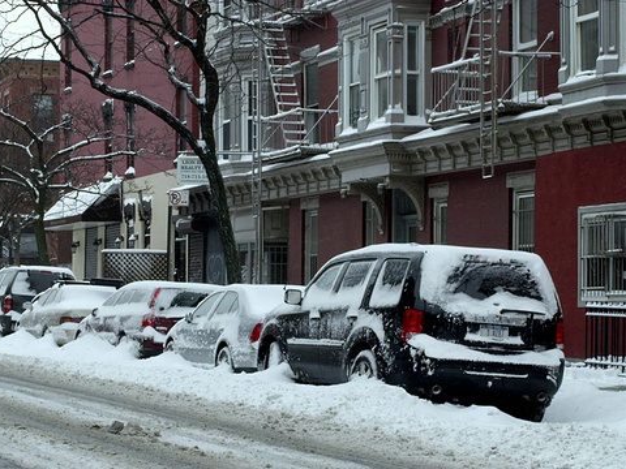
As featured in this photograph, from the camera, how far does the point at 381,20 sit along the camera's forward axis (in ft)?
96.4

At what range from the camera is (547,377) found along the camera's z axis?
586 inches

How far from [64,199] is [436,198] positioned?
91.5ft

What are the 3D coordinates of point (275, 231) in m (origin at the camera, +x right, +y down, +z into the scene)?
(-1.00, -0.09, 36.96)

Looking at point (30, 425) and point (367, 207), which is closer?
point (30, 425)

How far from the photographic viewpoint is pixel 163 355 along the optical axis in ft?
74.1

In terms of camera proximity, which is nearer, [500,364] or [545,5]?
[500,364]

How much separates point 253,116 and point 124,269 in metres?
10.0

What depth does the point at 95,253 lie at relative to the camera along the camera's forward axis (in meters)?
52.8

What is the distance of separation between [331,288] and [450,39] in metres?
12.5

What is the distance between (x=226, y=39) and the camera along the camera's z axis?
37018 millimetres

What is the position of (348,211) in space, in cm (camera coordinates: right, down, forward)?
(84, -54, 3237)

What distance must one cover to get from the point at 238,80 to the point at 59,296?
11.0m

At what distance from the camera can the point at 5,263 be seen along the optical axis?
6592cm

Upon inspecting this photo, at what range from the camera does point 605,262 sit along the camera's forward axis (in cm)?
2271

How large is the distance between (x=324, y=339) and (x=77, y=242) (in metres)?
39.5

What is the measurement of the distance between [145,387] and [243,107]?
63.7ft

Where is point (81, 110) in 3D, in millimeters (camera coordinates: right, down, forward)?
(-8073, -4344, 47885)

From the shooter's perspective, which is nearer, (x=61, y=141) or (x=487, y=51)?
(x=487, y=51)

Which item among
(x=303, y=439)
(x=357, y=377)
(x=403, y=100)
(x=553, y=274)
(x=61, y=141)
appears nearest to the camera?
(x=303, y=439)

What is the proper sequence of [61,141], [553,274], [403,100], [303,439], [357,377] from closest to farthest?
[303,439], [357,377], [553,274], [403,100], [61,141]

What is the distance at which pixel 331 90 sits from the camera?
33145 millimetres

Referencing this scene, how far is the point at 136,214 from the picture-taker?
48.1 metres
